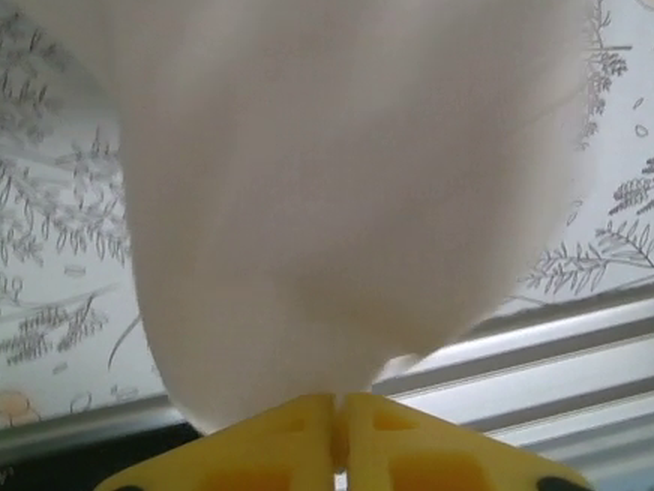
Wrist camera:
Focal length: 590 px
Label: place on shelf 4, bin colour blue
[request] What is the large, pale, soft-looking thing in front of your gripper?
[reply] a piece of cloth
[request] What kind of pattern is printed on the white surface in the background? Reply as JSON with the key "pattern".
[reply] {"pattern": "leafy plant drawings"}
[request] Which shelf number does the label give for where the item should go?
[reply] The label says it should go on shelf 4.
[request] Which has the larger distance to the camera, pixel <605, 437> or pixel <224, 478>? Tell me briefly.
[reply] Pixel <605, 437>, it's more distant.
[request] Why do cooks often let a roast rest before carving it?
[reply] Resting helps the meat hold on to its juices when it is cut.
[request] So how far away from us is the cream cloth located at <324, 113> in this picture in centimeters? Tell me briefly.
[reply] Around 16.0 centimetres.
[request] Find the distance between pixel <327, 101> and the cream cloth located at <324, 113>. Report lengths in centimeters. Tell me briefly.
[reply] Looks like 0.3 centimetres.
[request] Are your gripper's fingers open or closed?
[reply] closed, or very nearly
